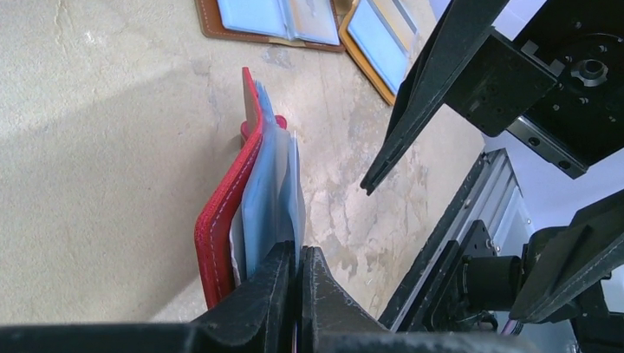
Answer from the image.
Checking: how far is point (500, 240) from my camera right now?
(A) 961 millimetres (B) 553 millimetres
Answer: B
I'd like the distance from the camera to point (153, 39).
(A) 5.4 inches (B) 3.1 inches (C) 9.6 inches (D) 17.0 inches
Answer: C
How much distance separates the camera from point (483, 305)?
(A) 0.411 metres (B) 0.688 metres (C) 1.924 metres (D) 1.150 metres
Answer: A
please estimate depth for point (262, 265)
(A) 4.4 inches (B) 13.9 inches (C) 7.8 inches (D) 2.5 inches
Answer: A
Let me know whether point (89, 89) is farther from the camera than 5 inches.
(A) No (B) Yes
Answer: B
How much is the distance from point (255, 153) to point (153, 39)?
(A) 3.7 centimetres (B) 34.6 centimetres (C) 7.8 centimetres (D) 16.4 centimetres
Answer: D
